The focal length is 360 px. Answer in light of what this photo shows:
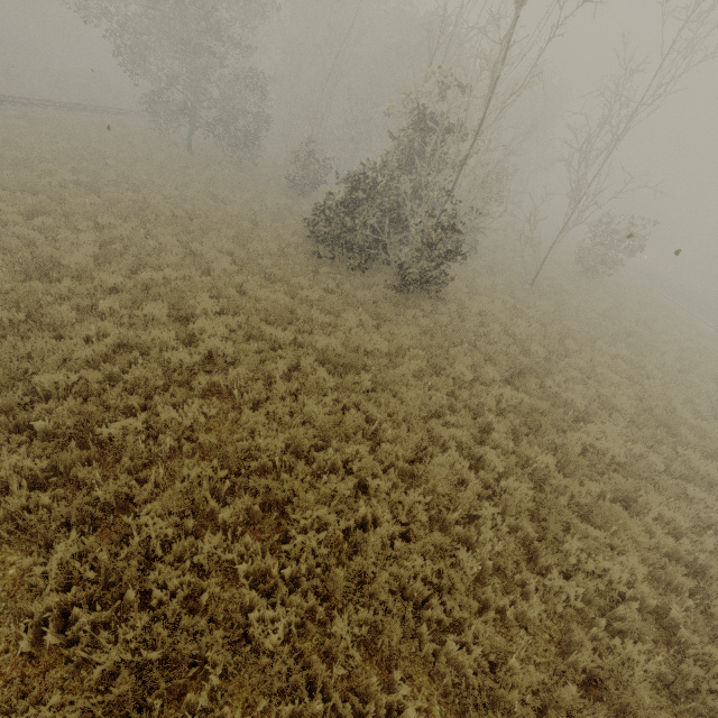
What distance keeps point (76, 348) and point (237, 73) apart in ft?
78.5

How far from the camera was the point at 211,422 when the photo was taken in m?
6.09

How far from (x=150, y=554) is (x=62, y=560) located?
93 centimetres

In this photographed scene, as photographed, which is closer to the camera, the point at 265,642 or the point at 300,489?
the point at 265,642

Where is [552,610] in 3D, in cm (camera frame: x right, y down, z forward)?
(265, 345, 491)

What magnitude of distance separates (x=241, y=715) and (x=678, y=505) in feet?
26.7

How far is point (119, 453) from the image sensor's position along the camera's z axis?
5176 mm

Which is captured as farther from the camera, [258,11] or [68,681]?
[258,11]

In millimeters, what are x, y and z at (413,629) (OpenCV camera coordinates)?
(678, 3375, 4473)

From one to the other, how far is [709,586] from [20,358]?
12.3m

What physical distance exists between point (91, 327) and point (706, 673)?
1141cm

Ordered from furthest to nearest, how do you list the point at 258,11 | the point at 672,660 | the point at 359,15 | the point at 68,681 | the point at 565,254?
the point at 359,15
the point at 565,254
the point at 258,11
the point at 672,660
the point at 68,681

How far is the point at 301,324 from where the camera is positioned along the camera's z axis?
9.59 metres

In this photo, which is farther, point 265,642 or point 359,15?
point 359,15

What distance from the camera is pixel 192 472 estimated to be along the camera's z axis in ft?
15.6

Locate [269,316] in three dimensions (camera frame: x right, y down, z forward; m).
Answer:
(-2.37, -1.12, 9.54)

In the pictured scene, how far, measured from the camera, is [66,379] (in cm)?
570

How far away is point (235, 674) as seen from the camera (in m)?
3.70

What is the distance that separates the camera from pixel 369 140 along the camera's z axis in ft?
104

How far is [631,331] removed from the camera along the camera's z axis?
53.9ft

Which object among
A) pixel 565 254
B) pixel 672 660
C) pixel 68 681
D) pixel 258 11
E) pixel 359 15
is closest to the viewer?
pixel 68 681

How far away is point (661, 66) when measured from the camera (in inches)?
561
